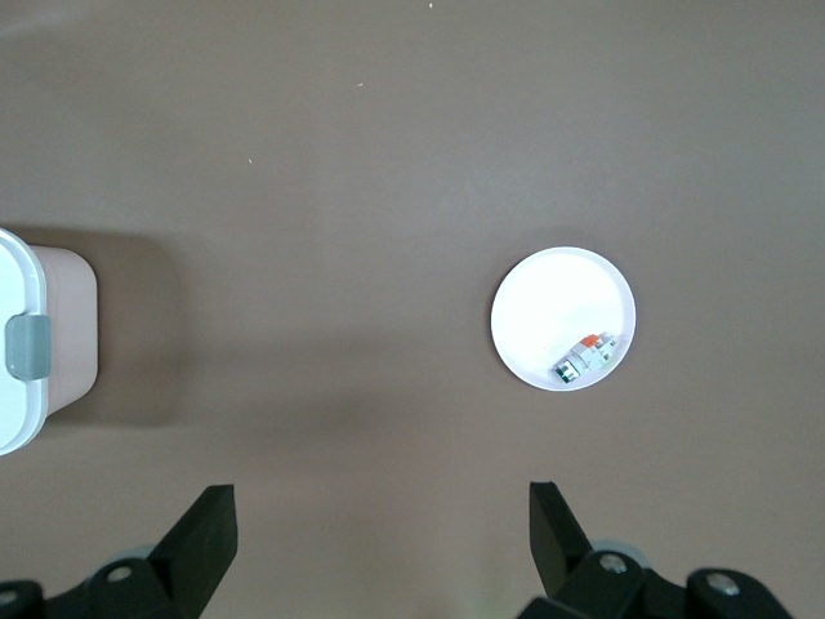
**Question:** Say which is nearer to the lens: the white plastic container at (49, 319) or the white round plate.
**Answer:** the white plastic container

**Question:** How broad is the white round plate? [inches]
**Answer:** 7.2 in

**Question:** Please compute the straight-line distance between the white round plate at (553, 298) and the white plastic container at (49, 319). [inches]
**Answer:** 22.5 in

